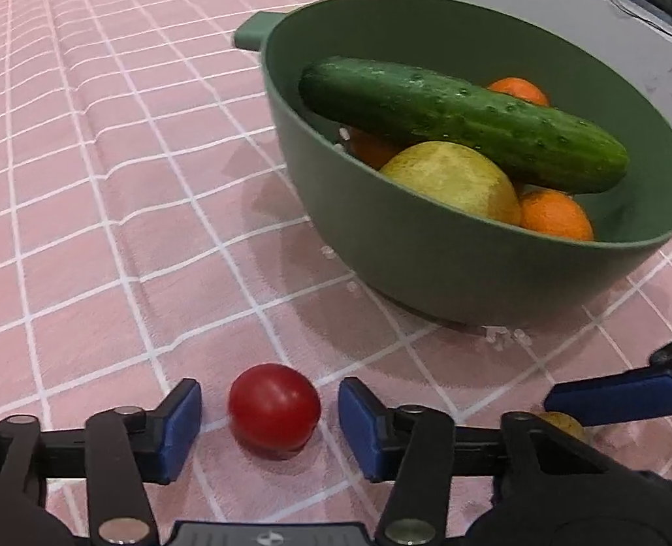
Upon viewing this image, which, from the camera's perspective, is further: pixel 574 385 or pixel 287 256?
pixel 287 256

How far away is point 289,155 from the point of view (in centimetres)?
16.6

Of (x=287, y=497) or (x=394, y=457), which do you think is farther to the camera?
(x=287, y=497)

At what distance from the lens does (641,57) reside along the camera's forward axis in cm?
111.0

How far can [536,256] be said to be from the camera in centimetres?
13.0

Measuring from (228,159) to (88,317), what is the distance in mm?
117

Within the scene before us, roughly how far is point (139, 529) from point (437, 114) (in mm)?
184

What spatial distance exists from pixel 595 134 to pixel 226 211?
0.18m

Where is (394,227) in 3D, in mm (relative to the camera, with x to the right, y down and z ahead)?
(17, -13, 142)

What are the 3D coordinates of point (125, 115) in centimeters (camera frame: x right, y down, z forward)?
(-12.9, -10.0, 27.3)

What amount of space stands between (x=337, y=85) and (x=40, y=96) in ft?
0.76

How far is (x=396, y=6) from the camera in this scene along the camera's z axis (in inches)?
9.44

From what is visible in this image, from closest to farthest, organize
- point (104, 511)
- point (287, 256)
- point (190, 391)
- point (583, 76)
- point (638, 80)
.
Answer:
point (104, 511), point (190, 391), point (287, 256), point (583, 76), point (638, 80)

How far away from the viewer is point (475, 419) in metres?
0.17

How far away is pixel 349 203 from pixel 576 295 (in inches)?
3.28

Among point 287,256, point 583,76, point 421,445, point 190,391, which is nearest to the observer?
point 421,445

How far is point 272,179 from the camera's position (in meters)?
0.25

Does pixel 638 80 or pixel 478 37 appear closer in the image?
pixel 478 37

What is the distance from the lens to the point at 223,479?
0.488 feet

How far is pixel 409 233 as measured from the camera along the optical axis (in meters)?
0.14

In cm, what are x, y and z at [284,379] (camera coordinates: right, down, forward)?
(-1.6, 3.4, 15.3)

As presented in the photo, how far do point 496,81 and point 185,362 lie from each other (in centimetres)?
23.1

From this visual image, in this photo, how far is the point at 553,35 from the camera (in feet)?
0.78
